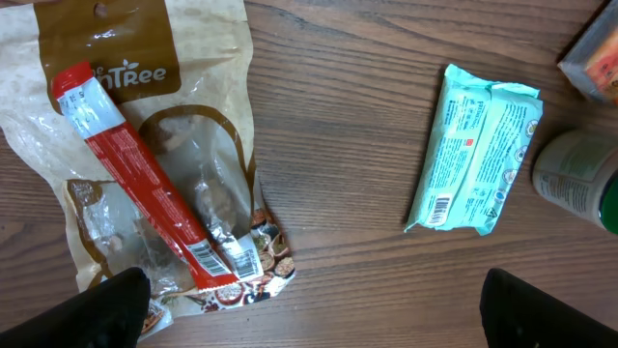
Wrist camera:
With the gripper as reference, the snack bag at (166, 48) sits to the left.
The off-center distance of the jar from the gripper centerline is 19 cm to the right.
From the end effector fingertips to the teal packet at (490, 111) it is 19 cm.
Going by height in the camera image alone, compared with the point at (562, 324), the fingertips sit higher.
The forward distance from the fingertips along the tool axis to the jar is 14 cm.
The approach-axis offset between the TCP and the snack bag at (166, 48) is 12 cm.
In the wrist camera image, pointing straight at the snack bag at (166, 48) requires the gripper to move up.
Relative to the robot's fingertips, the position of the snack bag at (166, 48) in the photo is higher.
